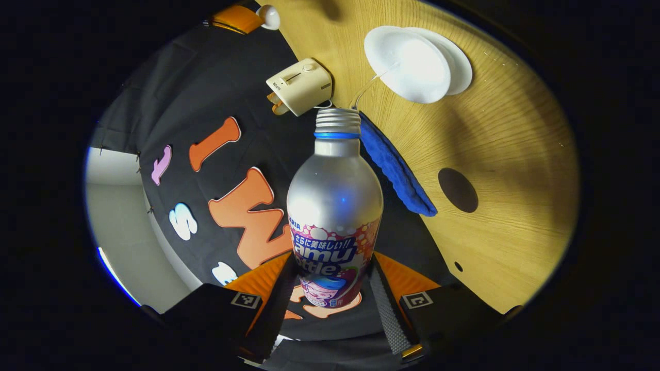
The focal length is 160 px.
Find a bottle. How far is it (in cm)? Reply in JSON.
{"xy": [335, 192], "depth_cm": 8.1}
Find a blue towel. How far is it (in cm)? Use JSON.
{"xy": [383, 153], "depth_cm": 38.9}
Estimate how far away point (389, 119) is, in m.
0.287
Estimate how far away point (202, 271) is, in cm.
56.7
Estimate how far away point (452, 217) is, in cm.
29.7
